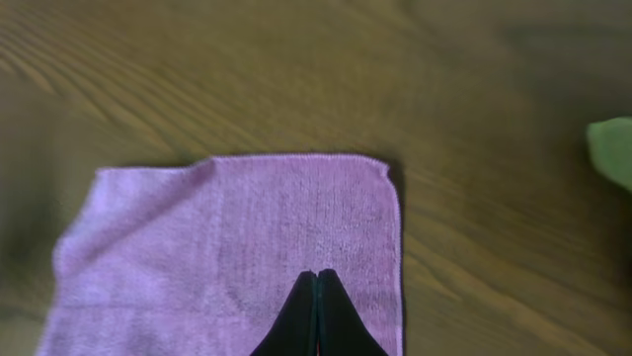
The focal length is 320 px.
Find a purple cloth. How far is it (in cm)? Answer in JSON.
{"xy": [192, 240], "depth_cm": 29.1}
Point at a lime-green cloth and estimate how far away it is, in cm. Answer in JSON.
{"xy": [608, 133], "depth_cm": 25.6}
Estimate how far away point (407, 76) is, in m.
0.307
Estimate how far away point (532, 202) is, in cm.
27.0
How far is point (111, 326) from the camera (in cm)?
28.4
